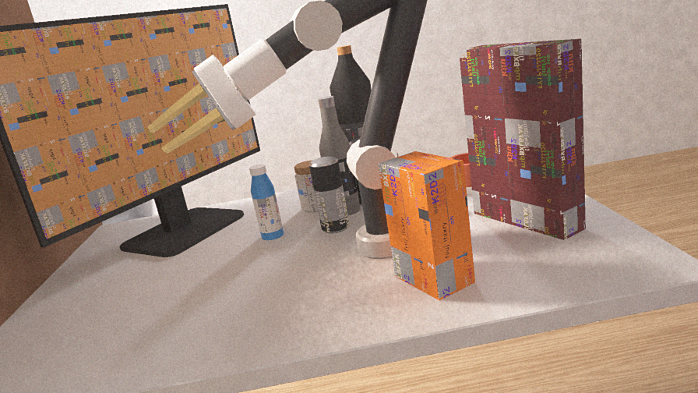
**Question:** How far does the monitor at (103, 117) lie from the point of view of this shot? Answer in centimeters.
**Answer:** 94.2 centimeters

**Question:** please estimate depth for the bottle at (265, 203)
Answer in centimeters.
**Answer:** 96.6 centimeters

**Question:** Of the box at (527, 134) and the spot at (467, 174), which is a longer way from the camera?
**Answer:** the spot at (467, 174)

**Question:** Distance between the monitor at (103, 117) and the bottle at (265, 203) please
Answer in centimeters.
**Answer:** 32.5 centimeters

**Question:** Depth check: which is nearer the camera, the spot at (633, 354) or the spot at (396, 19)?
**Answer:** the spot at (396, 19)

